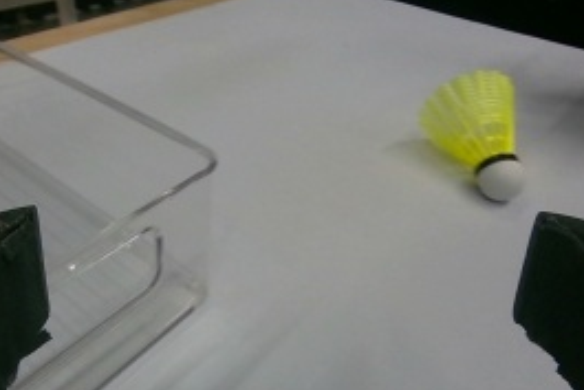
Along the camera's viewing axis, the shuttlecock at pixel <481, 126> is 30.7 centimetres out.
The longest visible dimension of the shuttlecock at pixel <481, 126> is 7.7 centimetres.
